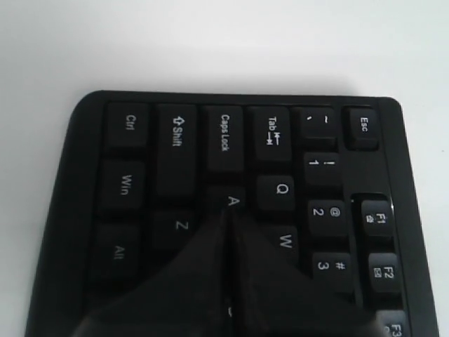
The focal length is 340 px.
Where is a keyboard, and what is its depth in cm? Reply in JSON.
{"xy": [316, 165], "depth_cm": 13.6}
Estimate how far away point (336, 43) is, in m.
0.181
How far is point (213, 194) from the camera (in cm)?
13.0
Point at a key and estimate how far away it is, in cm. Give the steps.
Pixel: (177, 145)
Opposite edges: (175, 199), (177, 104)
Apparent size = √((177 − 175)² + (199 − 104)²) = 95 px
Physical size ≈ 3.9 cm
Depth = focal length × physical size ÷ apparent size = 340 × 3.9 ÷ 95 = 14.0 cm
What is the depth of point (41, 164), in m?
0.147
